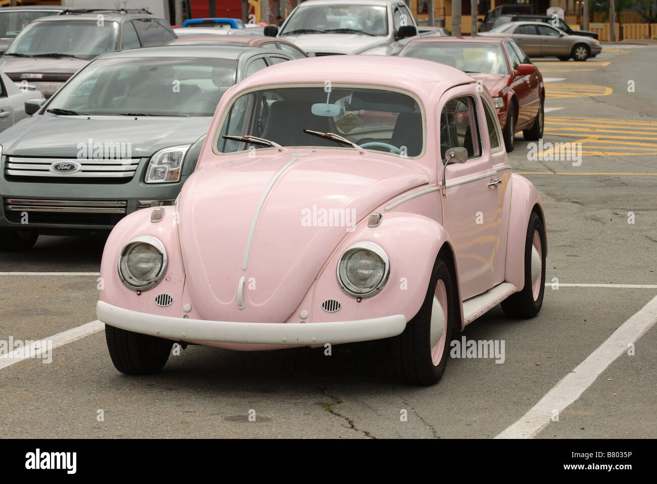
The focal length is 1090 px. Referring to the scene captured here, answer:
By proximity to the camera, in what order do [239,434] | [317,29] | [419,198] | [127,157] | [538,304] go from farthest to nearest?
[317,29] > [127,157] > [538,304] > [419,198] > [239,434]

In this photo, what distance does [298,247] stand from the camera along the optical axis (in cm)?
525

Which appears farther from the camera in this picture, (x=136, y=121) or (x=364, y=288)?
(x=136, y=121)

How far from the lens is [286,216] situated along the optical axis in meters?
5.38

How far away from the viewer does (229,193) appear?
5605 millimetres

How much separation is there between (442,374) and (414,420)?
694mm

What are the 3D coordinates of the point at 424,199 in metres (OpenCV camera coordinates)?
(0.52, -0.23, 5.92)

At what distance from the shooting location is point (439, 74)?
669 centimetres

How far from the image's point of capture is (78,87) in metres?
10.3

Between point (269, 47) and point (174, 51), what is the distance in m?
1.34

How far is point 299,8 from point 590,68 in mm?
20475

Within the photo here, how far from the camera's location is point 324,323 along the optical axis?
510cm

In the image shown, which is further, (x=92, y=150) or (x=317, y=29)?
(x=317, y=29)

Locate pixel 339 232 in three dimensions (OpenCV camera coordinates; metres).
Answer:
(0.06, -0.05, 5.31)

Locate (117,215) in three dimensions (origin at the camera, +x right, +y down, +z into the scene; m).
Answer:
(-1.68, -0.21, 8.69)

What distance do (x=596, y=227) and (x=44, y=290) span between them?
18.5ft

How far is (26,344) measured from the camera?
646cm

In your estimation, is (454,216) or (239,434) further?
(454,216)

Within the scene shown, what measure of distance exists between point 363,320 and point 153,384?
124 centimetres

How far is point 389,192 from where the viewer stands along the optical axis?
5695mm

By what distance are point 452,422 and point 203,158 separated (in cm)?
245

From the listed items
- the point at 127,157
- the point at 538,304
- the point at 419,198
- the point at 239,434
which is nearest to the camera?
the point at 239,434

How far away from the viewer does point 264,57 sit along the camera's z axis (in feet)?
35.7
